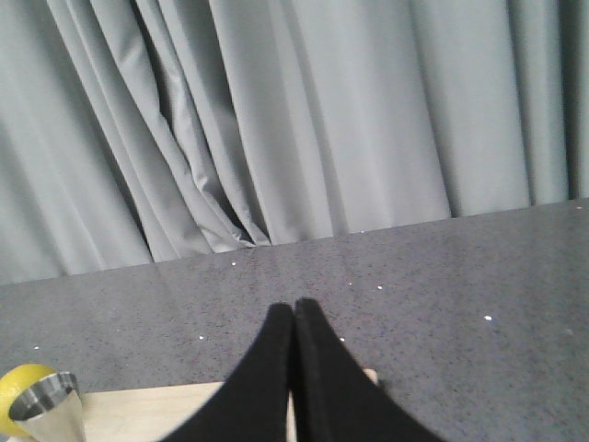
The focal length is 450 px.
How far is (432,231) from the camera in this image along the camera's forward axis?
667 mm

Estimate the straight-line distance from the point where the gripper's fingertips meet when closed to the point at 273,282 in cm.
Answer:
54.2

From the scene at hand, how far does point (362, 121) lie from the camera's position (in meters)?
0.667

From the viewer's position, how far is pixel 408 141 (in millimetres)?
658

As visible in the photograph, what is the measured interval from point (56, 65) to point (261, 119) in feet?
1.106

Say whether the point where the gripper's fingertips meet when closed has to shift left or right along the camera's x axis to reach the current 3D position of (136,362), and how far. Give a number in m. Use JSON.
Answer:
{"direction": "left", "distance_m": 0.200}

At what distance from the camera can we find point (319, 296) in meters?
0.591

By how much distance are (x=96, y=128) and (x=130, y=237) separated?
0.648ft

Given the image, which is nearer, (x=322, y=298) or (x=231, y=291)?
(x=322, y=298)

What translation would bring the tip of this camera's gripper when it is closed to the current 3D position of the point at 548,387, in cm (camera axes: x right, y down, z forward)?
(20.9, 11.5, 26.3)

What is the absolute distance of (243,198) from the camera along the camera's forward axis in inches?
28.89

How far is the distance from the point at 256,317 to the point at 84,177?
0.412m

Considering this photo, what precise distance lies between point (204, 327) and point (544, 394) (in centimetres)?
39.3

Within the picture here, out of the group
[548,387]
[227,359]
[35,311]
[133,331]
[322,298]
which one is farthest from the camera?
[35,311]

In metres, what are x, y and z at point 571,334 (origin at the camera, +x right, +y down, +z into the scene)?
(0.256, 0.115, 0.426)

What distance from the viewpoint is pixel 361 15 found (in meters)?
0.599

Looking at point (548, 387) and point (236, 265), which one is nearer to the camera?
point (548, 387)

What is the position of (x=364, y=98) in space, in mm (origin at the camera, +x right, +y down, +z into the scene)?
(96, -161, 647)

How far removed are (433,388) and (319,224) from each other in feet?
1.271

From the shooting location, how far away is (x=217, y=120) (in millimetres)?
680

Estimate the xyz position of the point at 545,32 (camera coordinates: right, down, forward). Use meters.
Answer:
(0.312, -0.225, 0.573)

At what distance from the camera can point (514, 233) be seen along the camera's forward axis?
60.8 centimetres

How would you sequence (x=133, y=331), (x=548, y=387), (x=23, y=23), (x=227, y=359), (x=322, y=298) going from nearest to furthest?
(x=548, y=387) < (x=227, y=359) < (x=322, y=298) < (x=133, y=331) < (x=23, y=23)

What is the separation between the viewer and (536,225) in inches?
24.14

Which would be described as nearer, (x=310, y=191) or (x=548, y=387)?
(x=548, y=387)

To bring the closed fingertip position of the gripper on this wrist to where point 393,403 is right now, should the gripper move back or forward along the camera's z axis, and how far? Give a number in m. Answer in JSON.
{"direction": "back", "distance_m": 0.045}

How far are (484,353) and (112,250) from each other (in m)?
0.661
